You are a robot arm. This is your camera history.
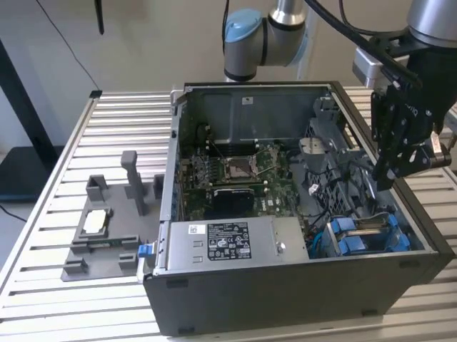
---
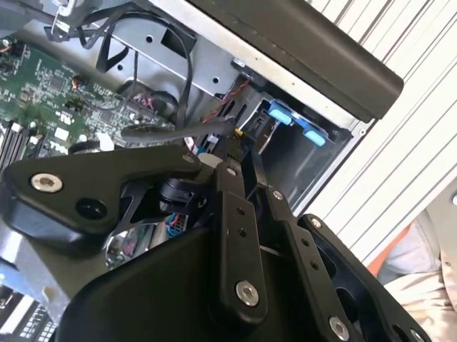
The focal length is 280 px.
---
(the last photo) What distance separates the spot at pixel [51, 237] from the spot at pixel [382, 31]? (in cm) 38.7
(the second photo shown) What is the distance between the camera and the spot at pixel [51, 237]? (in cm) 6.4
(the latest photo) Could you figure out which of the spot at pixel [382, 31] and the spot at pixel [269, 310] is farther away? spot at pixel [382, 31]
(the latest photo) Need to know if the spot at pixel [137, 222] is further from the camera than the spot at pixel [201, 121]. No.
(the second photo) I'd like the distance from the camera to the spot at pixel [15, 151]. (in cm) 30.8
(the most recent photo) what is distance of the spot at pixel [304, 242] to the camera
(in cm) 9.5
